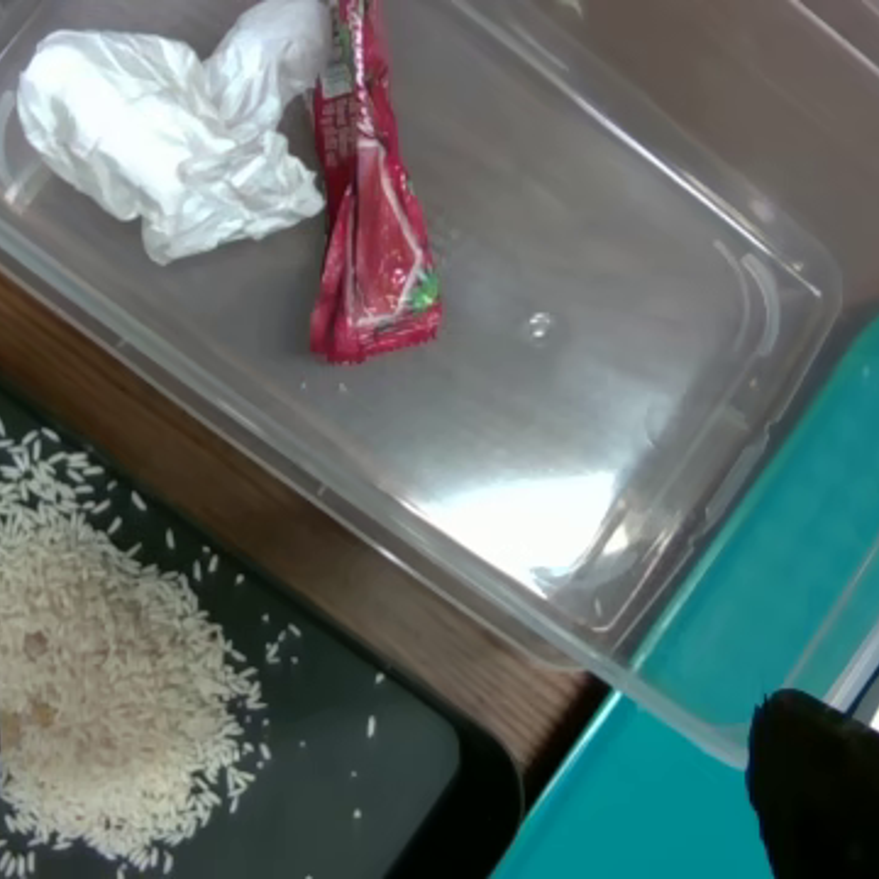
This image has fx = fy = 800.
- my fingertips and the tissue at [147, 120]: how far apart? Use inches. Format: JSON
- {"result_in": 7.3}
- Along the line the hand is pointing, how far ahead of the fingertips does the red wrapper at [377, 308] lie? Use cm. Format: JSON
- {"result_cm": 17.9}
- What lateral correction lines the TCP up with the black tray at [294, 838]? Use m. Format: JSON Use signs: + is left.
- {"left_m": 0.028}
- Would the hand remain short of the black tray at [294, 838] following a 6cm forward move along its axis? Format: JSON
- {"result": true}
